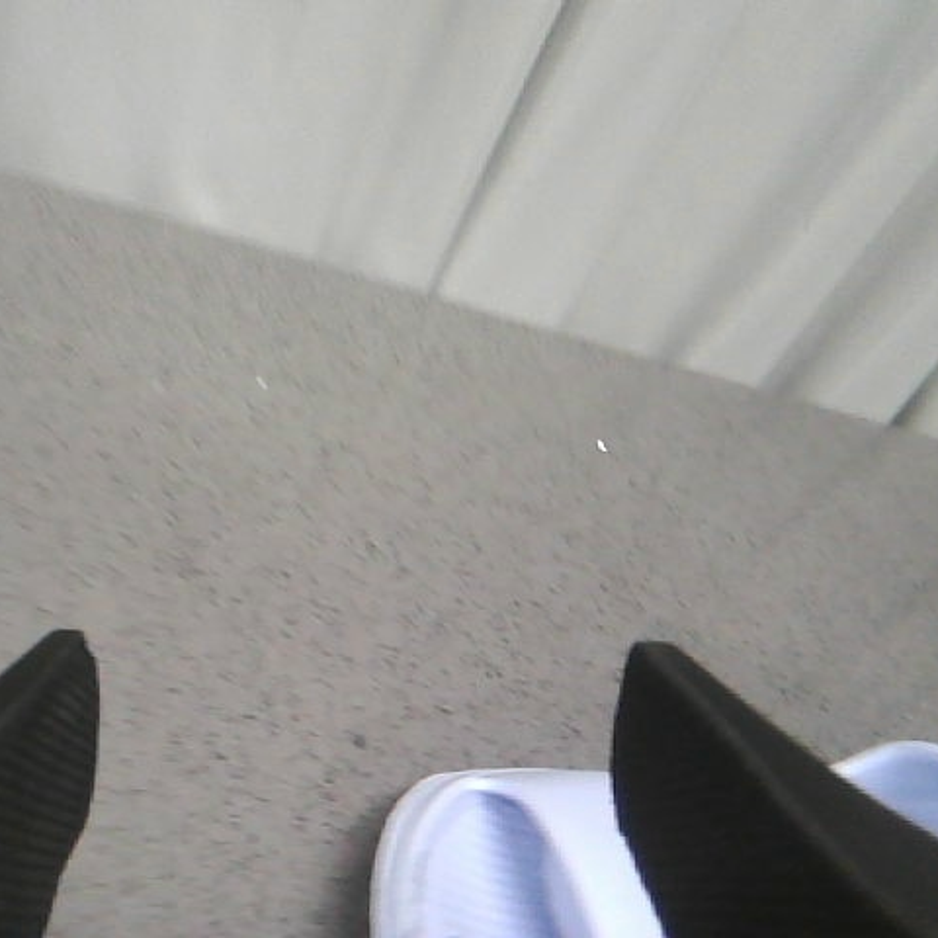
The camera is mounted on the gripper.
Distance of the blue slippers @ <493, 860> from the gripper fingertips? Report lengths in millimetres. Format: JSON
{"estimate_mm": 156}
